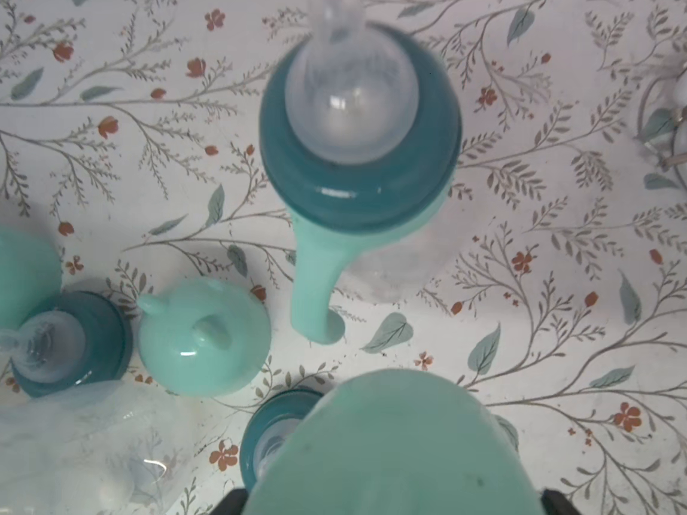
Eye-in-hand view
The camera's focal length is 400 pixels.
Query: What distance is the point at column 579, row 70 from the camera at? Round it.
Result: 11 inches
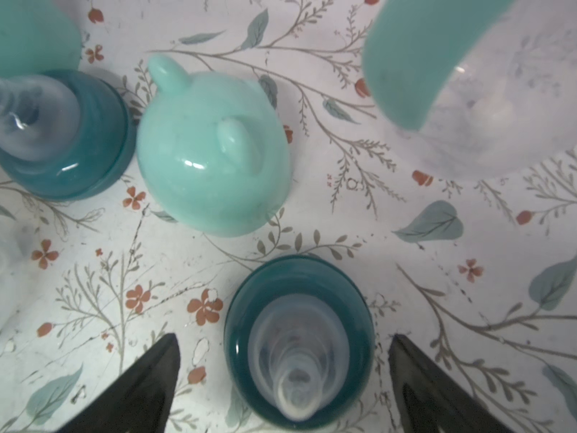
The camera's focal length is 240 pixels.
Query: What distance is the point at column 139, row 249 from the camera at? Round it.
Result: 5 inches
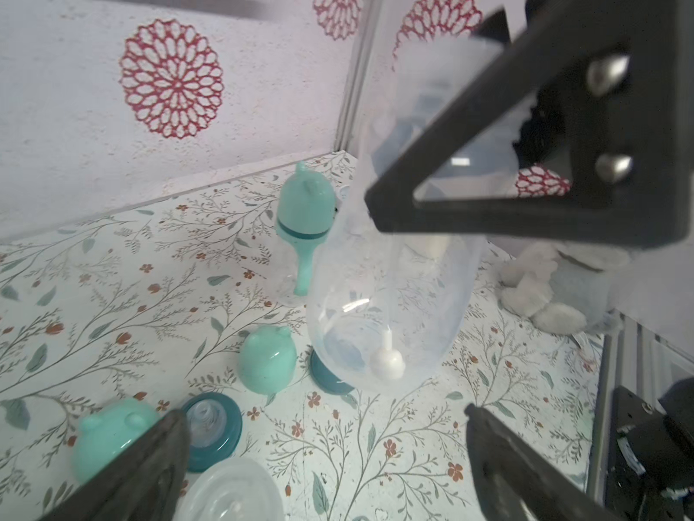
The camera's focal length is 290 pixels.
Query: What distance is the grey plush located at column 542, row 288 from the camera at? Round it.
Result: 19 inches
